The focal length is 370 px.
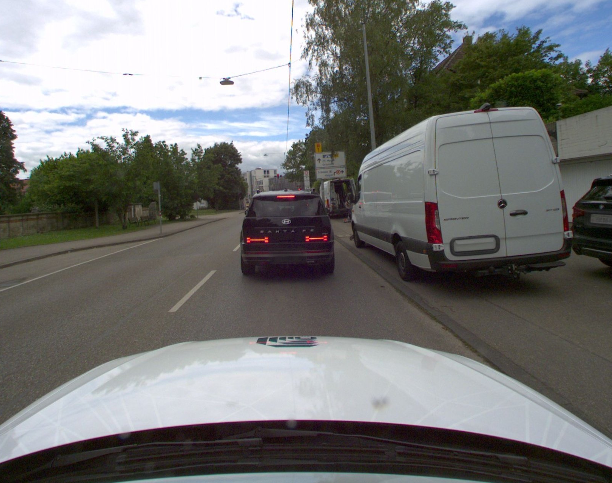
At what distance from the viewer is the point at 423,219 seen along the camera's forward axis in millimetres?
5403

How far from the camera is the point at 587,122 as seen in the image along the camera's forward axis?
37.3 ft

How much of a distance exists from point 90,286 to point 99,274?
150cm

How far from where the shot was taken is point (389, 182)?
6.92 meters

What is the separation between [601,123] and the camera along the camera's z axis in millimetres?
10921

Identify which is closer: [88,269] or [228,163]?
[88,269]

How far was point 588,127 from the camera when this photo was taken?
37.4ft

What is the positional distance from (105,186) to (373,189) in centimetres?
2056

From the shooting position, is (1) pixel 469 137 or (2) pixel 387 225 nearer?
(1) pixel 469 137

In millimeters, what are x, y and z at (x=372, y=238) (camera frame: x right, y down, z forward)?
(1528, -96, 8847)

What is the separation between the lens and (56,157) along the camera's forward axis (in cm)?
2915

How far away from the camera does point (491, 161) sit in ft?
17.0

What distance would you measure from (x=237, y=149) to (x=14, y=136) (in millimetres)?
31070

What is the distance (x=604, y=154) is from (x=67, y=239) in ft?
72.2

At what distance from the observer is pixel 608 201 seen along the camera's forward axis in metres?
5.61

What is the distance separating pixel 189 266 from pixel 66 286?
2468 mm

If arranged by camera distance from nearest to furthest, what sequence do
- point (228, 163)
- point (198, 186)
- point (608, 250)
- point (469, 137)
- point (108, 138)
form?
point (469, 137) → point (608, 250) → point (108, 138) → point (198, 186) → point (228, 163)

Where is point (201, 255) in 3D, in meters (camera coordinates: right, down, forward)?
(-3.01, 0.37, 10.40)

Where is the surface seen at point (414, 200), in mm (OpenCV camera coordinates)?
(1631, -634, 5701)

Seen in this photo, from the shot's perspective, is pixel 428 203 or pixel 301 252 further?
pixel 301 252

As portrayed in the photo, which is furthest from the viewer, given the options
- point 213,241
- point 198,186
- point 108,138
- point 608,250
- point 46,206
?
point 198,186

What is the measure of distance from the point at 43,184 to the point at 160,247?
2157 centimetres

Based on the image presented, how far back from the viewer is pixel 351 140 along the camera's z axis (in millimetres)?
20412
